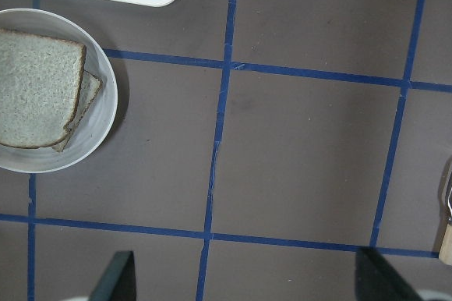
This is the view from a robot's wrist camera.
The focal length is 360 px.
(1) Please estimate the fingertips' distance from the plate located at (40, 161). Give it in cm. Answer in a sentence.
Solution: It measures 39.4 centimetres.
